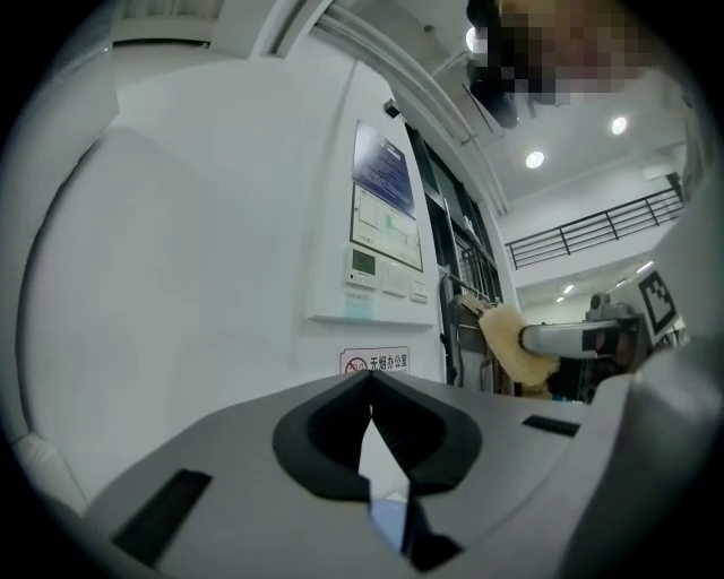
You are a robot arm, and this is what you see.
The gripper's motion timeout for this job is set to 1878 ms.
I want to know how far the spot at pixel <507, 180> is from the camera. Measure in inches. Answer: 121.7 inches
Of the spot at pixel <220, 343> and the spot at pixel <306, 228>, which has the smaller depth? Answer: The spot at pixel <220, 343>
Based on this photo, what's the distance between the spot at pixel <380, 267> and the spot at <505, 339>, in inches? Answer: 12.5 inches
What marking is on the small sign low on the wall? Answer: It has a red no-smoking symbol beside Chinese characters.
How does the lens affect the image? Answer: The wide fisheye lens bends straight lines and leaves the corners dark.
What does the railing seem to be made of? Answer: Black metal
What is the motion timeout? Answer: 1878 ms
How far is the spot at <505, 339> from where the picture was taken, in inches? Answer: 5.7 inches
